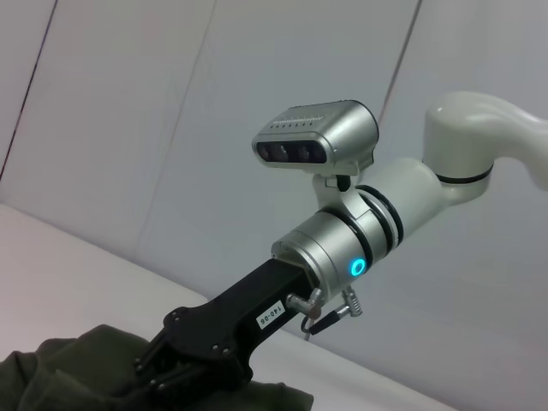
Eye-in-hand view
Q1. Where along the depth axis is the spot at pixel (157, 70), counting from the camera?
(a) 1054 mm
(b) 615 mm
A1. a

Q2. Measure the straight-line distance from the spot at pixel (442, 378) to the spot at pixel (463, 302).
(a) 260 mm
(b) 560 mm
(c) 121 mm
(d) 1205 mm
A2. c

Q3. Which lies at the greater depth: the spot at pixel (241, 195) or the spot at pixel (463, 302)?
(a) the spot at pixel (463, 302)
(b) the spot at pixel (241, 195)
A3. b

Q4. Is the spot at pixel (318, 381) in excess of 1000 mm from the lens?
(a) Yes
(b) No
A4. b

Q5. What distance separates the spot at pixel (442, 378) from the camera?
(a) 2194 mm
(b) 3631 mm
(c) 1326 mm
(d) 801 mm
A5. d

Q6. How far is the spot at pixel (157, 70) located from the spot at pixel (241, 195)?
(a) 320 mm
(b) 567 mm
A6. a

